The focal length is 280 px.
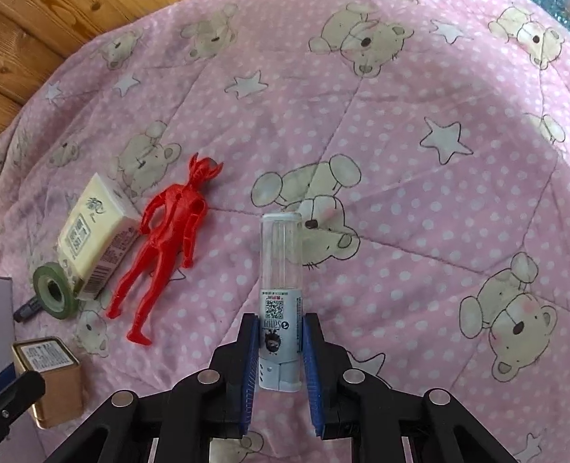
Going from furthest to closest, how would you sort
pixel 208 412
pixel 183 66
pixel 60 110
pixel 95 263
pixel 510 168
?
pixel 60 110 > pixel 183 66 > pixel 95 263 > pixel 510 168 > pixel 208 412

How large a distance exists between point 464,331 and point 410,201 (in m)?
0.07

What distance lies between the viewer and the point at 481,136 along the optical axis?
12.3 cm

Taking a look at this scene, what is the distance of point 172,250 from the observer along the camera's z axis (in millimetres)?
153

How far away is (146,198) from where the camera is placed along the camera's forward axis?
17.4cm

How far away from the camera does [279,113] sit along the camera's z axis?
16.0cm

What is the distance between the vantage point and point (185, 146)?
0.17 meters

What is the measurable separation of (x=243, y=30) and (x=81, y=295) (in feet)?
0.77

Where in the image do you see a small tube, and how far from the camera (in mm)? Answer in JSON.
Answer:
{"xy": [281, 298], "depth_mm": 120}

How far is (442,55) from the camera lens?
0.441 ft

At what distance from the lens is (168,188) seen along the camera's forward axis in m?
0.16

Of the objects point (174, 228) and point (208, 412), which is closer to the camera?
point (208, 412)

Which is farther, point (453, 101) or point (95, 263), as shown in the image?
point (95, 263)

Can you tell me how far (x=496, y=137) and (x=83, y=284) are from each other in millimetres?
272

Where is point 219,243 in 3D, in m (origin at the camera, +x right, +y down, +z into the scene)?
(-0.036, 0.006, 0.153)

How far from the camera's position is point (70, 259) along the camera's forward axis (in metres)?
0.16

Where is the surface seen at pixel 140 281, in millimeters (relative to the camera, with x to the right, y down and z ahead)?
(-92, 31, 162)

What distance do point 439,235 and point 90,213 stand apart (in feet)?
0.69
